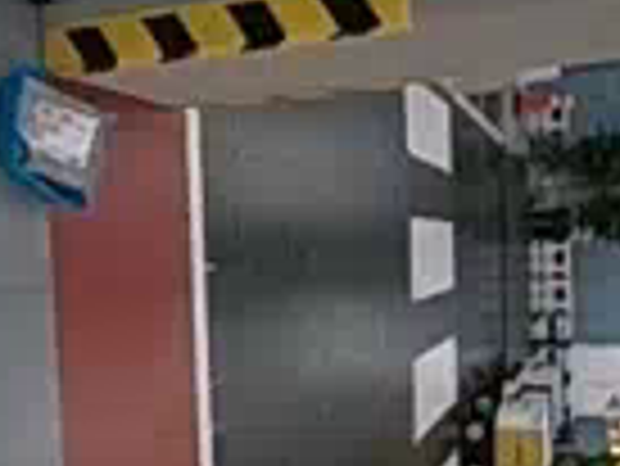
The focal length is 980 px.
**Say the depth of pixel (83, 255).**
2.33 meters

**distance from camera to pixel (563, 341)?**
15.00 meters

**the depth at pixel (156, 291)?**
2.74 meters

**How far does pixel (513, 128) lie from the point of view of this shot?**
13.22 meters

